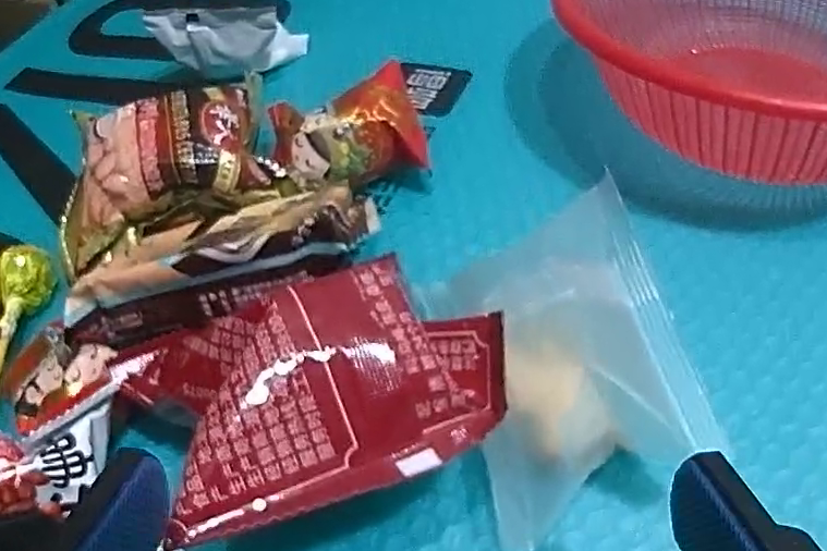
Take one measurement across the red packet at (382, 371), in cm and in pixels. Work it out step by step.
Physical size ≈ 7.2 cm
Endpoints: (193, 433), (503, 332)
Apparent size = √((503 − 193)² + (433 − 332)²) = 326 px
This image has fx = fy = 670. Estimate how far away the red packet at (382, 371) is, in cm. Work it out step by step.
Depth = focal length × physical size ÷ apparent size = 670 × 7.2 ÷ 326 = 14.8 cm
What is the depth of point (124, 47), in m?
0.378
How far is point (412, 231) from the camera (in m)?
0.245
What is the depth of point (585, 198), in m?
0.192
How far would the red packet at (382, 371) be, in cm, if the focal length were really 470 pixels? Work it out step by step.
Depth = focal length × physical size ÷ apparent size = 470 × 7.2 ÷ 326 = 10.4 cm
